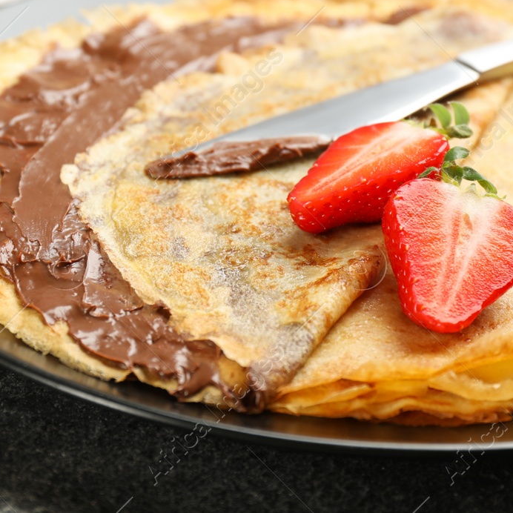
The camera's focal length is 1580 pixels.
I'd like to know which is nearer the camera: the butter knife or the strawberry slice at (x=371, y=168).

The strawberry slice is closer to the camera.

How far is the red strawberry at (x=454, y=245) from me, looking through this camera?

I'd estimate 34.5 cm.

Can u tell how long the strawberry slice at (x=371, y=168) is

Around 4.8 cm long.

